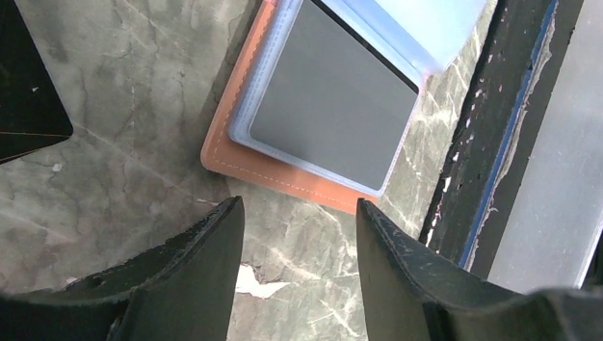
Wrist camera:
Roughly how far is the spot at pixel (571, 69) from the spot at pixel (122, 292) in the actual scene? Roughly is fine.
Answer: 39 cm.
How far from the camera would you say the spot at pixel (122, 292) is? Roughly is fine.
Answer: 7 cm.
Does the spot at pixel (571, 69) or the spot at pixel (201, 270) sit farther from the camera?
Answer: The spot at pixel (571, 69).
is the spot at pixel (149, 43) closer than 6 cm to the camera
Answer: No.
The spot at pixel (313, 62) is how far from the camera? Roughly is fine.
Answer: 15 cm.
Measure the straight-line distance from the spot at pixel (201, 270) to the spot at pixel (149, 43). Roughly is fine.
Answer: 7 cm.
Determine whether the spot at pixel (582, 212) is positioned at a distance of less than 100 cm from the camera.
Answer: Yes.
